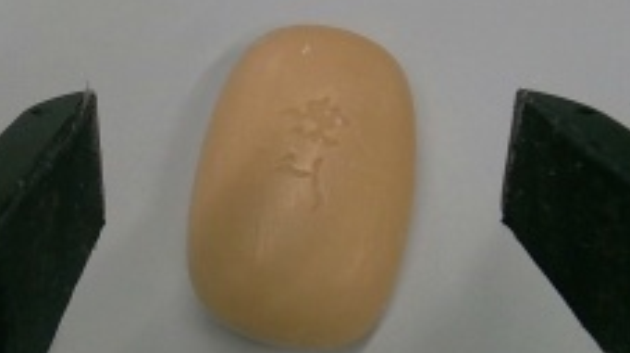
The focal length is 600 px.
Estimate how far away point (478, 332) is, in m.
0.159
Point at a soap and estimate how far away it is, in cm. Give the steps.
Position in the image: (301, 209)
Endpoints: (276, 344), (333, 30)
Apparent size = √((333 - 276)² + (344 - 30)²) = 319 px
Actual size ≈ 8.7 cm
Distance from the camera = focal length × actual size / apparent size = 600 × 8.7 / 319 = 16.4 cm
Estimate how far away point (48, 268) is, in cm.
7.9
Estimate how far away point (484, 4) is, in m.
0.211
